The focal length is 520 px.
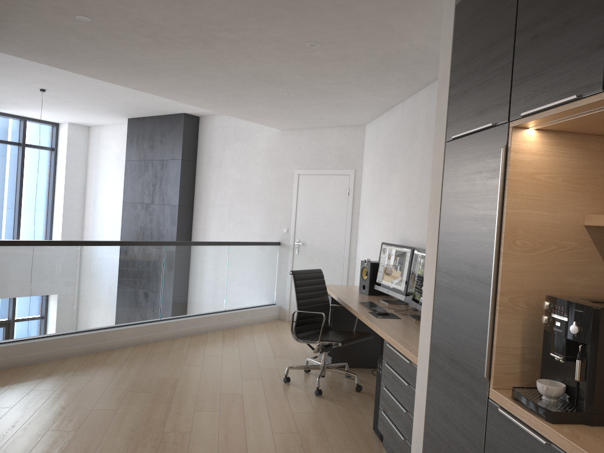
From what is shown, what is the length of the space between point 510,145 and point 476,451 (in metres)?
1.24

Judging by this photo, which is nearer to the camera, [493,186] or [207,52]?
[493,186]

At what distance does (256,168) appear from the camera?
778 centimetres

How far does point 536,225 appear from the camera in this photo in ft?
6.74

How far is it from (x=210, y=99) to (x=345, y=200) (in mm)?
2177

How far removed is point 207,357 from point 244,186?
3266mm

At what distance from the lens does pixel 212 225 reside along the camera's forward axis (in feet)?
27.3

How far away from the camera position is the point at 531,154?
204 cm

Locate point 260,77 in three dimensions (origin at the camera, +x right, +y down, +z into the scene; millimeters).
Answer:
(-374, -1340, 4705)

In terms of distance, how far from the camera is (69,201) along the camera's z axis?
10.3 metres

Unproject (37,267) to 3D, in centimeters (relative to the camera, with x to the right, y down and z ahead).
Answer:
(-240, 37, 474)

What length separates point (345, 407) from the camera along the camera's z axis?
4.11 metres

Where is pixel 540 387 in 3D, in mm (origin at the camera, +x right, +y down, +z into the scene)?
(834, 563, 1834)

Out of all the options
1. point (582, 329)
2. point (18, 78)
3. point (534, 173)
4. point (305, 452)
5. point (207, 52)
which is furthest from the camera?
point (18, 78)

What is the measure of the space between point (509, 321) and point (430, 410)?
31.7 inches

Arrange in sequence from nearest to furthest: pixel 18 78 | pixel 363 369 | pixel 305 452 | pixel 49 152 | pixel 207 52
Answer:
pixel 305 452
pixel 207 52
pixel 363 369
pixel 18 78
pixel 49 152

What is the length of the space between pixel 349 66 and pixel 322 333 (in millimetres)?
2322

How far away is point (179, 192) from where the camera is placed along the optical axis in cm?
833

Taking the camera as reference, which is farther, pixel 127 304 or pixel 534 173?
pixel 127 304

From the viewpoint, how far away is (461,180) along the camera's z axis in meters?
2.44

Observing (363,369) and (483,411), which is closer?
(483,411)

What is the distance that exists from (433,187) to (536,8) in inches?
41.1

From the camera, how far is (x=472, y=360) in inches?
87.5
